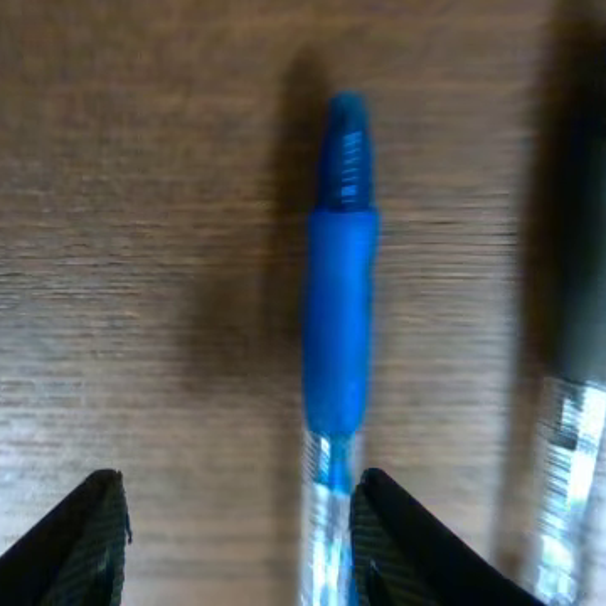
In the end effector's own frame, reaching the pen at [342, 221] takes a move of 1.5 cm to the right, 4.7 cm up and 0.9 cm forward.
